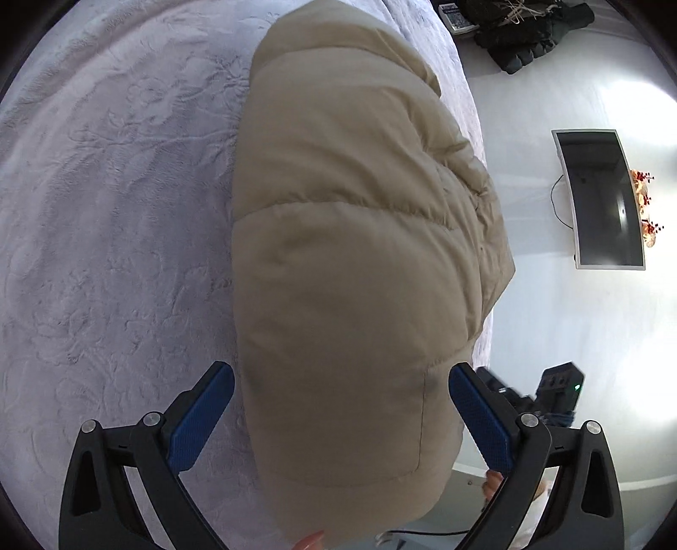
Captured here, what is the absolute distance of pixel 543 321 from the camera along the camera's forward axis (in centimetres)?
114.5

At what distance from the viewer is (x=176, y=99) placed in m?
0.140

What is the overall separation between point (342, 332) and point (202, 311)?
124mm

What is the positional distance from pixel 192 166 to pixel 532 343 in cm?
164.6

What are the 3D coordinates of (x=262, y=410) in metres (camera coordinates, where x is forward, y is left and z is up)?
(0.117, 0.041, -0.062)

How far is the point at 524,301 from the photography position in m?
1.220

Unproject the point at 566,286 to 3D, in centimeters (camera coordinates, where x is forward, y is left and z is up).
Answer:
(104.5, -123.3, 0.7)

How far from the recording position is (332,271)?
106mm

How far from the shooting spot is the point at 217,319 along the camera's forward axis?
18.2 cm

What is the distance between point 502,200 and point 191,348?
159.4 centimetres

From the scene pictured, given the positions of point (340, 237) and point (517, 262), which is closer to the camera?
point (340, 237)

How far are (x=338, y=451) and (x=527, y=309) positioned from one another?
152.1 cm

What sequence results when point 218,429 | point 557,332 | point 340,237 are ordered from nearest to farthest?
point 340,237
point 218,429
point 557,332

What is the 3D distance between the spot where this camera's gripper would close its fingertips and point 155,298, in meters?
0.135

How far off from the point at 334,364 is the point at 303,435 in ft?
0.139

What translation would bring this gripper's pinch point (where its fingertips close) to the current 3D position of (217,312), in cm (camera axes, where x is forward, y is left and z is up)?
(5.2, 9.5, 1.6)

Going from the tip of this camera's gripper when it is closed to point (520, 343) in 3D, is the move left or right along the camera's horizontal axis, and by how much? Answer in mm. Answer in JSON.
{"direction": "right", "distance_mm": 1042}

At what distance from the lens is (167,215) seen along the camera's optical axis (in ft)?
0.506

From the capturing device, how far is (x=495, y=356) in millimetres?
1355

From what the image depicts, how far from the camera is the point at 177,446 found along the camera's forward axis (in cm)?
5.9

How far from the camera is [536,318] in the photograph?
1.172 meters

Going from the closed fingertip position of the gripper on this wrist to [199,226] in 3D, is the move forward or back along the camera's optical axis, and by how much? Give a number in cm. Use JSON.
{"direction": "forward", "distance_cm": 4.1}

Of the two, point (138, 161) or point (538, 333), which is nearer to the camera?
point (138, 161)

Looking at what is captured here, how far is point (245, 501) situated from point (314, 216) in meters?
0.272

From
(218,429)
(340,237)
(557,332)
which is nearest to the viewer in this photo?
(340,237)

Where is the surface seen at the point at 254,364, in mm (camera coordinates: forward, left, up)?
(116, 42, -37)
